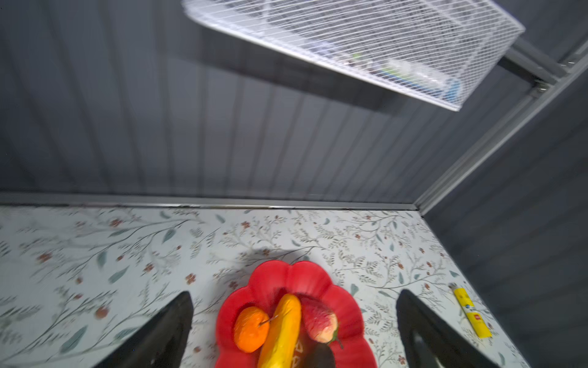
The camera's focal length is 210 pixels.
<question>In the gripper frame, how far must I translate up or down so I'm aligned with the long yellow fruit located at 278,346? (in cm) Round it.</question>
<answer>down by 24 cm</answer>
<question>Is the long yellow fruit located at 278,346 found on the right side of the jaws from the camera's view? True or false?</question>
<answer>false</answer>
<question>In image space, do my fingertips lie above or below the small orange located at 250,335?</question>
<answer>above</answer>
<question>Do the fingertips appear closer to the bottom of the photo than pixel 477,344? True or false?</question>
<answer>false</answer>
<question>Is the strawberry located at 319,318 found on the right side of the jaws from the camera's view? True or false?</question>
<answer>true</answer>
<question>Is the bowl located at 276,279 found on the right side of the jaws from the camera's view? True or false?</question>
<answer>false</answer>
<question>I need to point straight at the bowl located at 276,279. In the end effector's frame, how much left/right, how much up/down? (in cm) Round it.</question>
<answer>left by 3 cm, down by 23 cm</answer>
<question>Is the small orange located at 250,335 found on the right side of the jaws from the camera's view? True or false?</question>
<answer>false</answer>
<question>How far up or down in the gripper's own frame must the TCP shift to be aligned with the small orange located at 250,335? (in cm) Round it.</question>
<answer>down by 23 cm</answer>
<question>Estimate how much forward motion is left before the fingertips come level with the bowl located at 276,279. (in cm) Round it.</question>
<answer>20 cm</answer>
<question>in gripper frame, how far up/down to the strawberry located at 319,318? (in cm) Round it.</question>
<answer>down by 25 cm</answer>
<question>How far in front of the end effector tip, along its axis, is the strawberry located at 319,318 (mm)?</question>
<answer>143 mm</answer>
